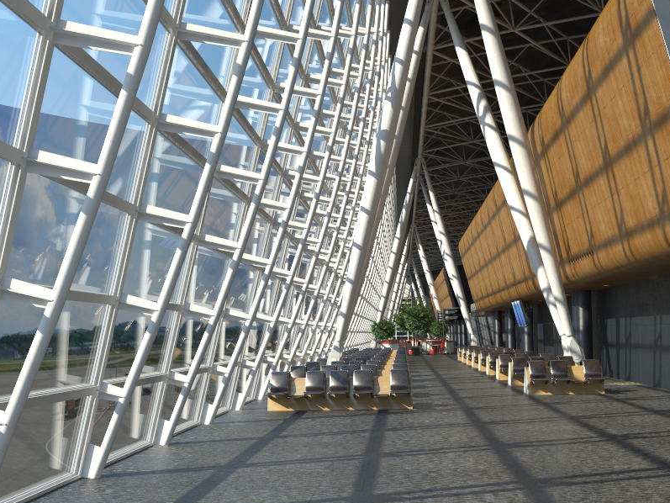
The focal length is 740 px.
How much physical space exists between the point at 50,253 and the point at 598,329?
23.2m

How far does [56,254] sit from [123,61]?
87.3 inches

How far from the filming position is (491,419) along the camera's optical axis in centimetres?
1391

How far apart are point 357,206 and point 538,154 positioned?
45.8 feet

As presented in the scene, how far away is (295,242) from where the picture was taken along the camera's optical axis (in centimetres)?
2072

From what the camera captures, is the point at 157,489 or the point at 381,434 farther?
the point at 381,434

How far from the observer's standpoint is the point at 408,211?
199 feet

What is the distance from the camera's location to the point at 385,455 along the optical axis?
9.98m

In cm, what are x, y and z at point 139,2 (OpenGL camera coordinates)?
(-210, 265, -820)

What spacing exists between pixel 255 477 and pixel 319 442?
111 inches

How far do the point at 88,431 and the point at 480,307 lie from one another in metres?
43.0

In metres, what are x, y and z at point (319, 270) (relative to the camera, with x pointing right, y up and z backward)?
(-0.60, -0.71, -27.58)

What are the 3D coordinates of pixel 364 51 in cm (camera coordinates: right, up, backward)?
(75, 517, -2011)

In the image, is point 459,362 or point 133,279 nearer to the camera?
point 133,279

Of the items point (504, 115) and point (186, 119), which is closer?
point (186, 119)

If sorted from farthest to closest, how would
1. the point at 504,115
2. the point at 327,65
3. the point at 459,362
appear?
1. the point at 459,362
2. the point at 504,115
3. the point at 327,65

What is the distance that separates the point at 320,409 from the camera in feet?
53.5

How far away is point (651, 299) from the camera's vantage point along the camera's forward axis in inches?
831

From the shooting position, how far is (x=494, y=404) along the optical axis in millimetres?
16806

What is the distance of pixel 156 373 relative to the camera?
36.6ft

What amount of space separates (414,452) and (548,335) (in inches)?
1071

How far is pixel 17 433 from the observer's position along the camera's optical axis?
23.5 ft

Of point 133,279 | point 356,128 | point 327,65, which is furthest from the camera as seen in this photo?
point 356,128
